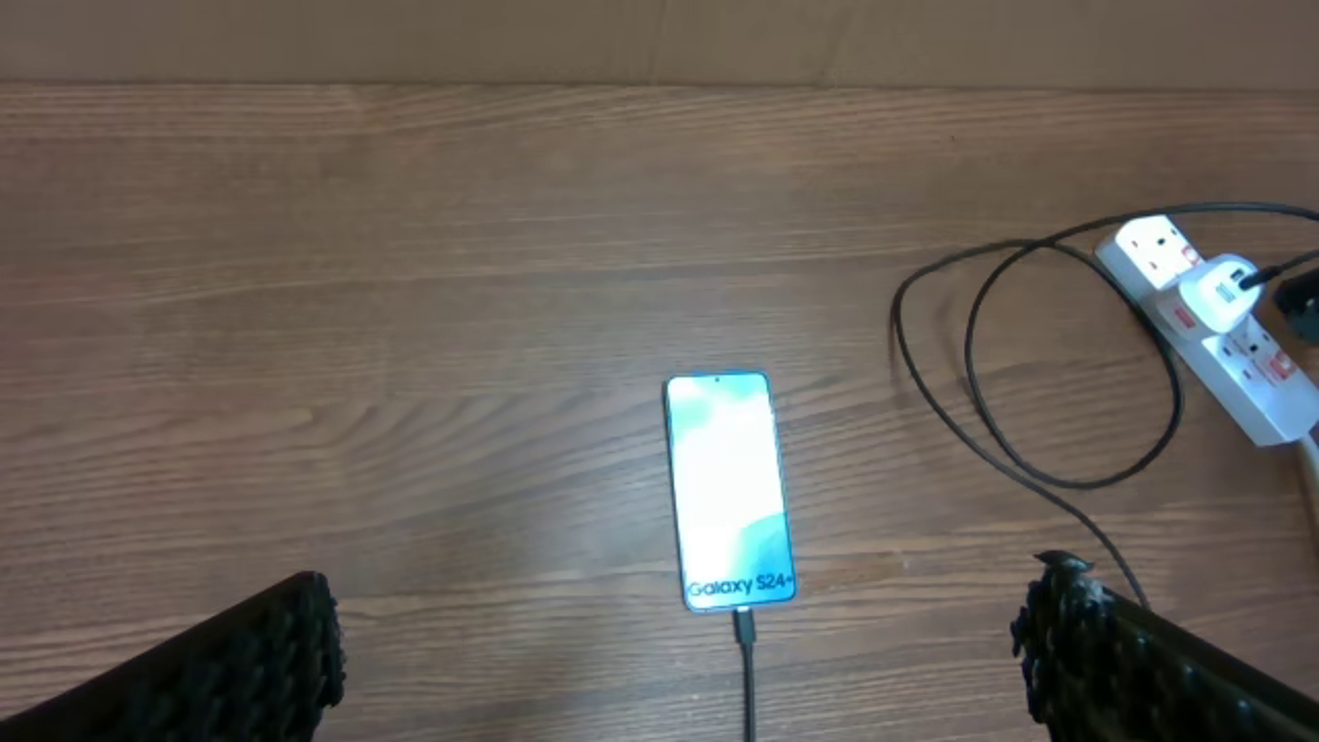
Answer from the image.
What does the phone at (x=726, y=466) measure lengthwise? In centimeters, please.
16cm.
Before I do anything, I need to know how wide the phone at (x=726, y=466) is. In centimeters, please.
7cm.
